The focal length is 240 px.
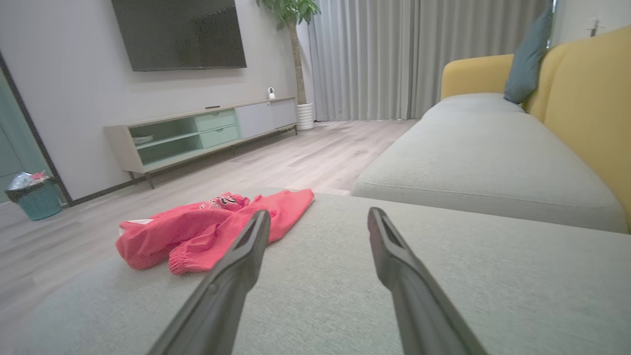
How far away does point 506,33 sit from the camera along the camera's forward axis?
2.637m

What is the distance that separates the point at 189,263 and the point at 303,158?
6.424ft

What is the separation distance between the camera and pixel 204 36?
7.578ft

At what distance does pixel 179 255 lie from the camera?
0.314 meters

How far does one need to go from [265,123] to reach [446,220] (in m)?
2.699

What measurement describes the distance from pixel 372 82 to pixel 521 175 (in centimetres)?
350.1

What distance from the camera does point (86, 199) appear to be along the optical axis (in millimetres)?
1809

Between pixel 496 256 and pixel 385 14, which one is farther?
pixel 385 14

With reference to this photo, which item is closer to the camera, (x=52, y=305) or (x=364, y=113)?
(x=52, y=305)

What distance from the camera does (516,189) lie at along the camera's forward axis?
0.486 m

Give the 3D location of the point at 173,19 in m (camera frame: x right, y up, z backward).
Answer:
(-1.230, 1.546, -2.046)

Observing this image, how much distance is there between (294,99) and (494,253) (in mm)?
3205

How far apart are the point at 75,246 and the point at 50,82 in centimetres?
119.1

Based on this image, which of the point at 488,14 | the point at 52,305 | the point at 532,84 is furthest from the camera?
the point at 488,14

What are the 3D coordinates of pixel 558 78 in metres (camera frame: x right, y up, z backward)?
(1.061, 0.520, -1.001)

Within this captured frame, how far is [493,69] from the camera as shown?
6.825 feet

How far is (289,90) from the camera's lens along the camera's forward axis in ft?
11.827

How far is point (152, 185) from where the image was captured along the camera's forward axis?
1885mm

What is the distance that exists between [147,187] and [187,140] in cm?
54.1

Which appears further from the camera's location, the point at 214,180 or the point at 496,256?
the point at 214,180

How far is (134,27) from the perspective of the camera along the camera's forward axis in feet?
5.960

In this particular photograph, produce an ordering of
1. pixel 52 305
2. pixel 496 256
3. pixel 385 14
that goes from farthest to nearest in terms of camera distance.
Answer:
pixel 385 14
pixel 52 305
pixel 496 256

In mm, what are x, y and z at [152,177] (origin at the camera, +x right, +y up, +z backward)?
(-1488, 184, -2198)
